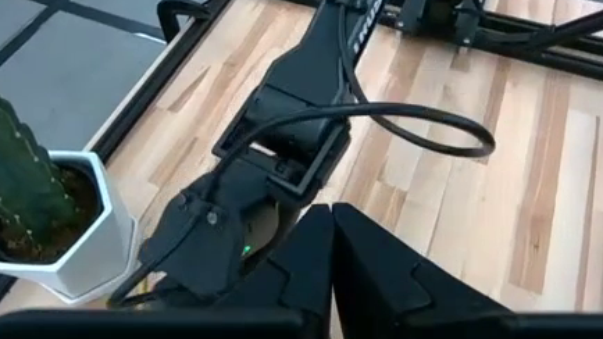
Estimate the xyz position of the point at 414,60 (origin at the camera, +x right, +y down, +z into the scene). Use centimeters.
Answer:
(18.2, -17.6, 72.2)

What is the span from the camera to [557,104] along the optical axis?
66.8 centimetres

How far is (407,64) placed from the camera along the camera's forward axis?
0.719 meters

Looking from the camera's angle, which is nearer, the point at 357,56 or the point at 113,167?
the point at 357,56

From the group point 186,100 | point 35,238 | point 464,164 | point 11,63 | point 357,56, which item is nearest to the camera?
point 357,56

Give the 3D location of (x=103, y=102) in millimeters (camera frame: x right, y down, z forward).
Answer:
(-786, -268, 1751)

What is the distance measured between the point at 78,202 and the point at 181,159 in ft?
0.639

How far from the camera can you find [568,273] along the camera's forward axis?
1.761ft

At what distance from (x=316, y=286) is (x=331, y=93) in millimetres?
259

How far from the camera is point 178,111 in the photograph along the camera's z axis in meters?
0.675

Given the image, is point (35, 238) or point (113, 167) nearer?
point (35, 238)

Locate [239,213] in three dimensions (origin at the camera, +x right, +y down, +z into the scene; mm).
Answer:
(-39, 27, 280)

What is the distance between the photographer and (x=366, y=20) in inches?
13.09

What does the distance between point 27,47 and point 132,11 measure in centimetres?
48.3

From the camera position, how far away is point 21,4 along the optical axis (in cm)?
206.8

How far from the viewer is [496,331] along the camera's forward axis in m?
0.037

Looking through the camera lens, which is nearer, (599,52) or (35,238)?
(35,238)

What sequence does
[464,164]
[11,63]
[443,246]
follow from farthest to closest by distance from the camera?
[11,63], [464,164], [443,246]

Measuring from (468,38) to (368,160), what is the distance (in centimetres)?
27.9

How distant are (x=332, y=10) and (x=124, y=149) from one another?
16.75 inches

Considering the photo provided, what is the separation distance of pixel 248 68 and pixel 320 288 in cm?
68.3

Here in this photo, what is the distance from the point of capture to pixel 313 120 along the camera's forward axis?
0.307m

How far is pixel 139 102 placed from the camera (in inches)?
26.51
